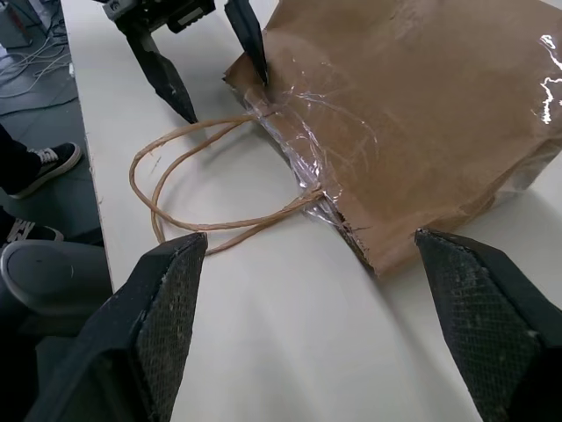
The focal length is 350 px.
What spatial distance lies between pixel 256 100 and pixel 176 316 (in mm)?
216

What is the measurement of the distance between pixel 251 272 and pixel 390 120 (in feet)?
0.398

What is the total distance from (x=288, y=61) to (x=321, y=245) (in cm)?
13.7

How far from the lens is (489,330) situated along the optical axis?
67 millimetres

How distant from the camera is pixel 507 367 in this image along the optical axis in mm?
62

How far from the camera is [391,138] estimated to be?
19.9 cm

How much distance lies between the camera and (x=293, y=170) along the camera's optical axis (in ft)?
0.813

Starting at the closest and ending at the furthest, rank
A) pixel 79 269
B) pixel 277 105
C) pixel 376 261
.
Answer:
pixel 376 261, pixel 277 105, pixel 79 269

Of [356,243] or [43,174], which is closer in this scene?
[356,243]

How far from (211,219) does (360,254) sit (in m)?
0.100

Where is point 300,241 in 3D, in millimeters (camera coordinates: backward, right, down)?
(-223, 16, 20)

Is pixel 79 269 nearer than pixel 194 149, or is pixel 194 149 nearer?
pixel 194 149

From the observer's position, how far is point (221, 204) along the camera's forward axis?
242mm

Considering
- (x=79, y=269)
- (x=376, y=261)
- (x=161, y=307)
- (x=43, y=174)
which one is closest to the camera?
(x=161, y=307)

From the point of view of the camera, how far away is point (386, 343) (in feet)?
0.611

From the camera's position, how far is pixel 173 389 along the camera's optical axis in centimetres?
7.3

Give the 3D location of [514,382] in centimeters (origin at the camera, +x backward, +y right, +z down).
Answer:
(-6.1, 4.2, 3.1)

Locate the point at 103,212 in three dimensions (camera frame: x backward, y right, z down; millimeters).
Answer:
(-246, -123, 2)

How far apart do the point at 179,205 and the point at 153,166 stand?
0.044 m

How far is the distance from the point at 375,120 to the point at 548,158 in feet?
0.288

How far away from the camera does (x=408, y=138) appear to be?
7.59 inches

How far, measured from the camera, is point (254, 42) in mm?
249

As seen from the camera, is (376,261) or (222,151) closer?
(376,261)
